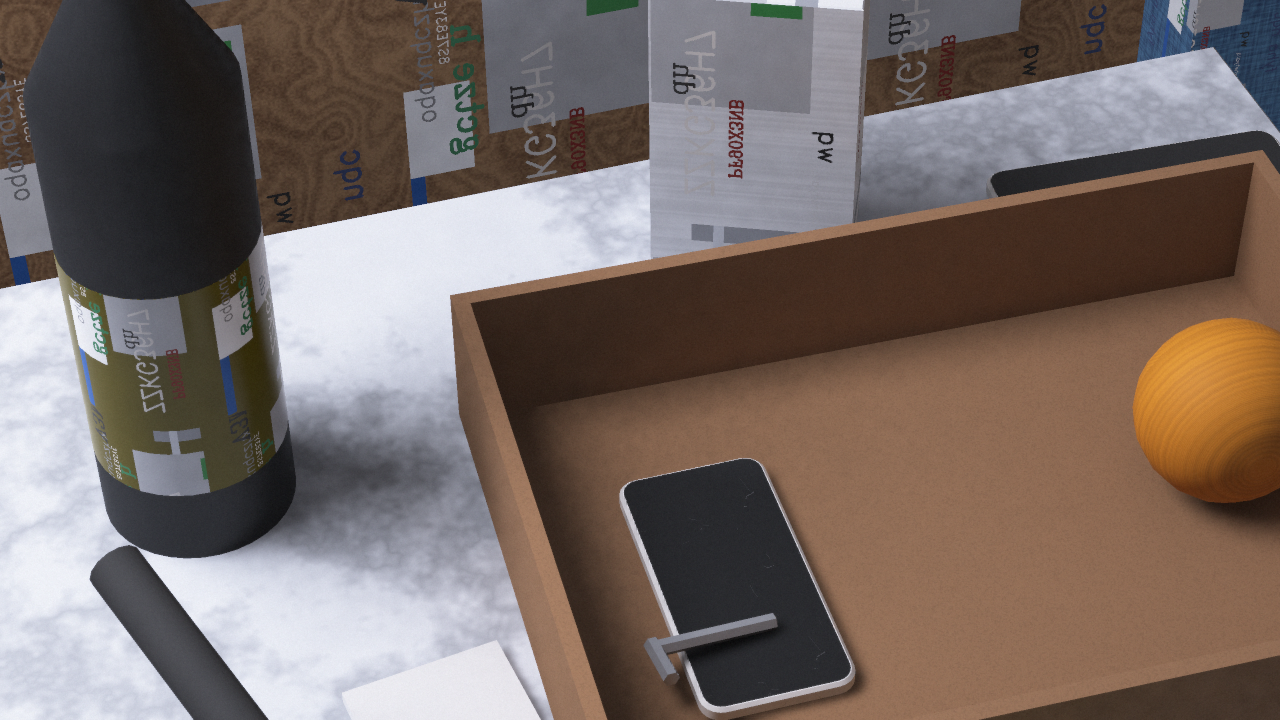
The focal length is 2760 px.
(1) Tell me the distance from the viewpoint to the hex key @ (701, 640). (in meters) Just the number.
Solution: 1.2
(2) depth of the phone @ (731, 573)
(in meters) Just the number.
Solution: 1.2
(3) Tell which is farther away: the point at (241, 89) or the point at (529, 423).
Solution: point at (529, 423)
